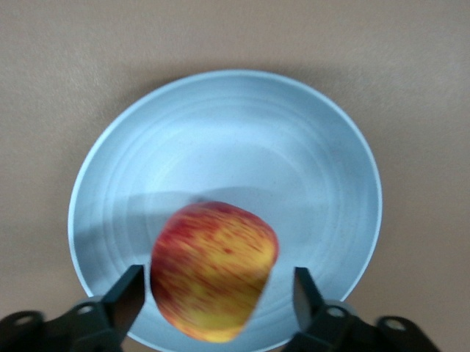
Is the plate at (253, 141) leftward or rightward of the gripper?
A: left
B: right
B
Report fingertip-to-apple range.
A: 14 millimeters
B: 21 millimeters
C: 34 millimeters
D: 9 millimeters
C
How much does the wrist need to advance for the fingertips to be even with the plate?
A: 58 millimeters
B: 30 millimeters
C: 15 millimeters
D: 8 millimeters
B
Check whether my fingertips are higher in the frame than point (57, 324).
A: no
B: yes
B
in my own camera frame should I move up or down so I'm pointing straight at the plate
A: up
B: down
A
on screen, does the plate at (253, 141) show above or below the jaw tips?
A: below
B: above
B
